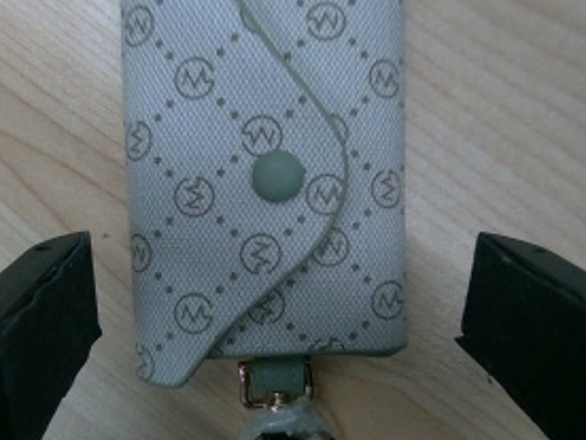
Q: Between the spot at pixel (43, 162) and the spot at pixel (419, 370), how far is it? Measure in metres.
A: Approximately 0.115 metres.
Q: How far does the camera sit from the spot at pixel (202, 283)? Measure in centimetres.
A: Approximately 9.7 centimetres.
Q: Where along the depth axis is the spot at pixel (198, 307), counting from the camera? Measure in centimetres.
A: Approximately 9.7 centimetres.
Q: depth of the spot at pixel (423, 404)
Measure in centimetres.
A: Approximately 12.8 centimetres.
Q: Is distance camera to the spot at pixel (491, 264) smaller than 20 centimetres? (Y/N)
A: Y.
